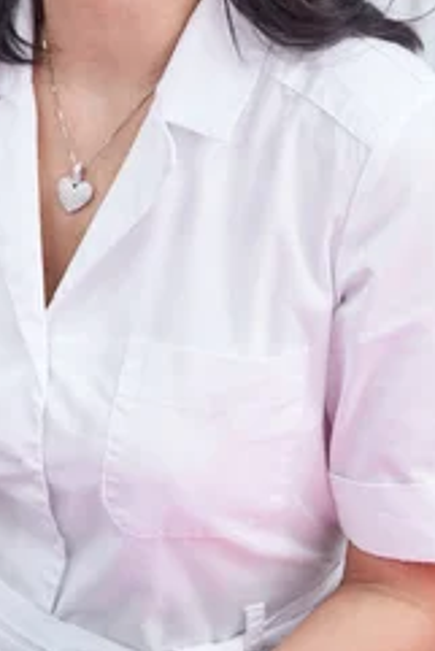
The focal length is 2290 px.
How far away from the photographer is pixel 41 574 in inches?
59.4

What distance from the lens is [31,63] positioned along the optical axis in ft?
4.97

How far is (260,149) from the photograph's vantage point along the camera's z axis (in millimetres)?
1413

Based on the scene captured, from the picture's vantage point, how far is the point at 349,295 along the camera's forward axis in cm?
140

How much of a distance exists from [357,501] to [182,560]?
13 centimetres

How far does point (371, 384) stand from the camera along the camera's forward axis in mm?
1390

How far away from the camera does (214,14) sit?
4.76 ft

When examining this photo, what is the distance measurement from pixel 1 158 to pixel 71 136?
2.3 inches

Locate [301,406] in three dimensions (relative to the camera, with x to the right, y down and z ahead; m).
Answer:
(0.05, 0.05, 1.42)

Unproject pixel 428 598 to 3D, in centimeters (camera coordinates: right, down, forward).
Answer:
(13, 17, 142)

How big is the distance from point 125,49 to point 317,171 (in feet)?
0.57

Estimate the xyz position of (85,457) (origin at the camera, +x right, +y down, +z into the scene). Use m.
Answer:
(-0.08, 0.08, 1.43)

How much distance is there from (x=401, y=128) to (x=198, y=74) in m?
0.14

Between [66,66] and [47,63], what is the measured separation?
0.02 metres

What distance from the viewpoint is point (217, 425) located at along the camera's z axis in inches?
55.4

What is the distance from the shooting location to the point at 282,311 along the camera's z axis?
1407 millimetres

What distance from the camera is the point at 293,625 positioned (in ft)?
4.96

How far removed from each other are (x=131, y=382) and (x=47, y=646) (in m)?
0.21
